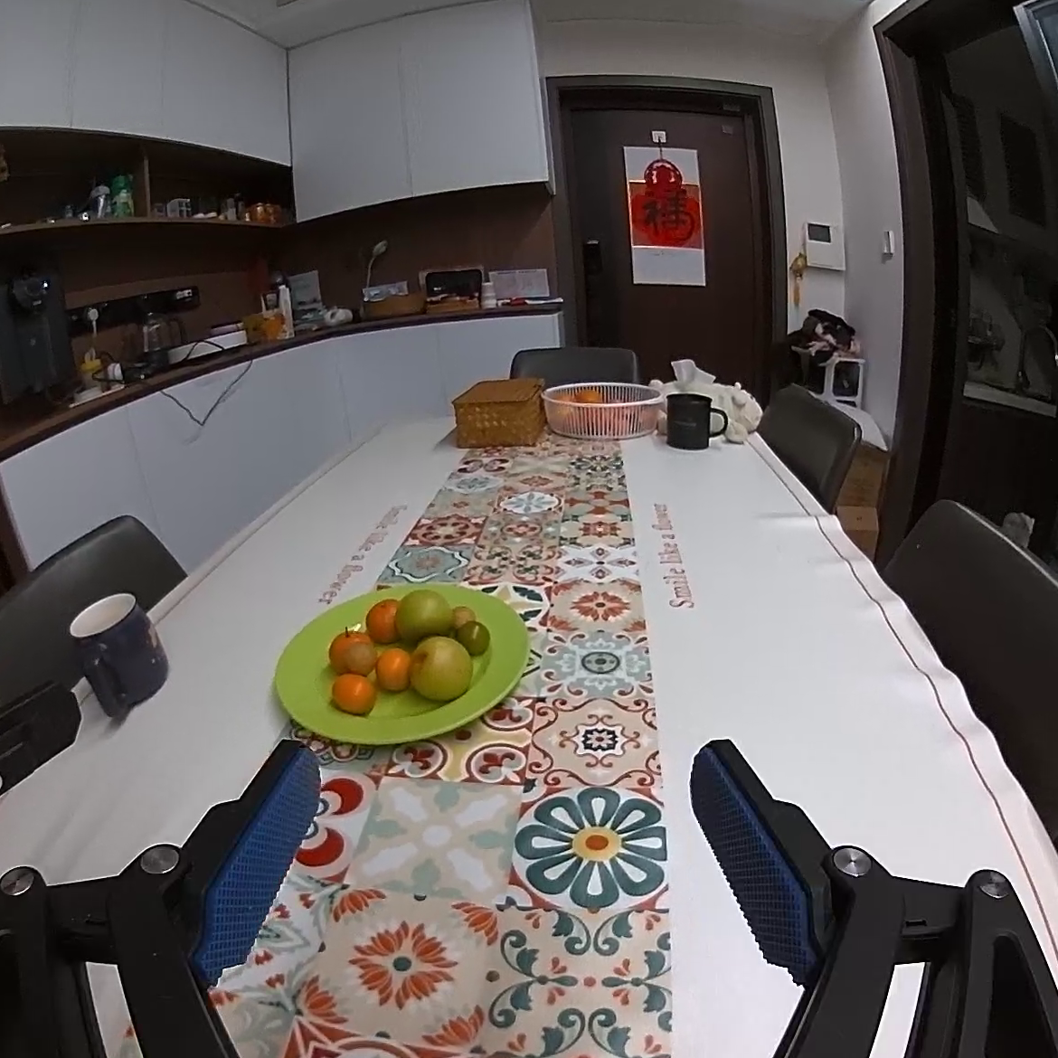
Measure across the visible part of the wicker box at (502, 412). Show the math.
Real size ≈ 17.4 cm
Opposite edges: (455, 415), (543, 411)
Size in the image = √((543 − 455)² + (415 − 411)²) = 88 px
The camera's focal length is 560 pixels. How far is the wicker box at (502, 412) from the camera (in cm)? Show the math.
Distance from the camera = focal length × real size ÷ size in the image = 560 × 17.4 ÷ 88 = 110.7 cm
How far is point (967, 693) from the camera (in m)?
0.375
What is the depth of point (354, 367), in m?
2.080
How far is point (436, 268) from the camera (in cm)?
208.4
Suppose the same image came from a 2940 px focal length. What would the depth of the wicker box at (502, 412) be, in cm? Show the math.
Distance from the camera = focal length × real size ÷ size in the image = 2940 × 17.4 ÷ 88 = 581.3 cm
